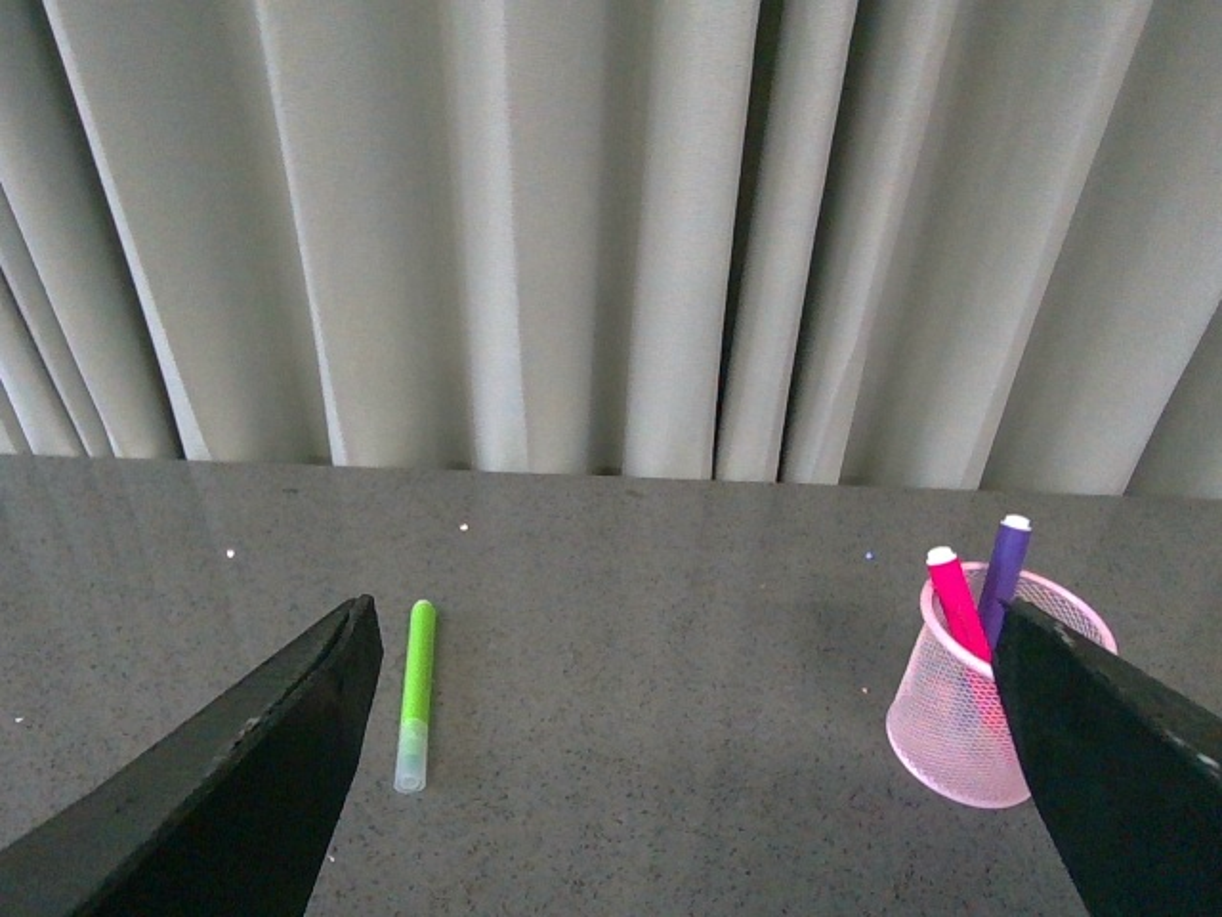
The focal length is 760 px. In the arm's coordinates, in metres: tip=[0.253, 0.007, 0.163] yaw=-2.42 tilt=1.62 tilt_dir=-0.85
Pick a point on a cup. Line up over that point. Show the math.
Cup: at (963, 719)
Spot straight below the gripper: below the image
Offset right in the image ≈ 0.173 m
Offset up in the image ≈ 0.195 m
Image right, in the arm's axes = (cos(yaw), sin(yaw)) = (cos(-2.42), sin(-2.42)) = (-0.751, -0.661)
Image up, in the arm's axes = (-sin(yaw), cos(yaw)) = (0.661, -0.751)
Move = offset right × image right + offset up × image up = 0.173 × (-0.751, -0.661) + 0.195 × (0.661, -0.751) = (-0.001, -0.261) m
New position = tip + move = (0.253, 0.007) + (-0.001, -0.261) = (0.252, -0.254) m
Length of the move = √((-0.001)² + (-0.261)²) = 0.261 m
Lined up to begin with (within 0.02 m)? 0.261 ≥ 0.02, so no
